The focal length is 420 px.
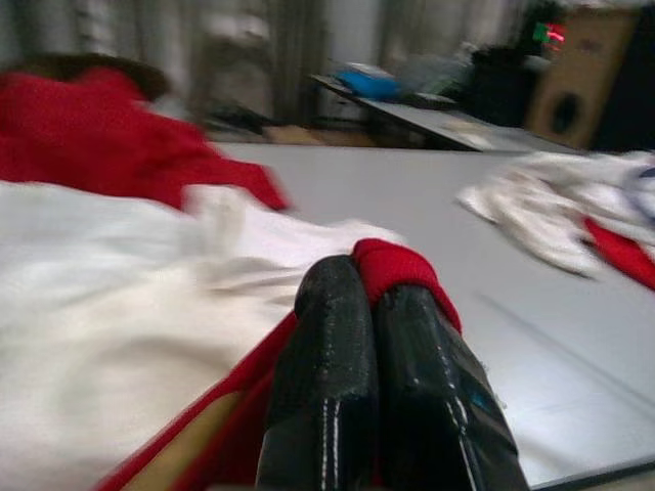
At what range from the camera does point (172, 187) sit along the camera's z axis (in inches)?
14.08

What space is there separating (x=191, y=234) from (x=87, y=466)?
158 millimetres

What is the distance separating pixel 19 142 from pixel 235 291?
210mm

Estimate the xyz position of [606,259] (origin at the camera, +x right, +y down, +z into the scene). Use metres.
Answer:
(0.309, 0.010, 0.466)

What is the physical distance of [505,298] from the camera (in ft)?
1.193

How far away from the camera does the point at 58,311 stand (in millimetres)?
224

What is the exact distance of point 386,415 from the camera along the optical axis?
6.1 centimetres

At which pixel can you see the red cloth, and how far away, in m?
(394, 267), 0.082 m

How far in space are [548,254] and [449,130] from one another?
76.4cm

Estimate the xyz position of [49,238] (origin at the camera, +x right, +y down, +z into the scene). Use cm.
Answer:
(-16.9, -0.7, 25.1)

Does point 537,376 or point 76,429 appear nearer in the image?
point 76,429

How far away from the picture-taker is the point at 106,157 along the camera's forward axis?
1.066ft

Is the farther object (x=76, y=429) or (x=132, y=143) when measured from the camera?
(x=132, y=143)

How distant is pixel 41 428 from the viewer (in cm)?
17.1

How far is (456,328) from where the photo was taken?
2.93 inches

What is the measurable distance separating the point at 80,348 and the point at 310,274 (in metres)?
0.167

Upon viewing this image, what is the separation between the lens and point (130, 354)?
0.198 m

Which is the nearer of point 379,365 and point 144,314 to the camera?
point 379,365
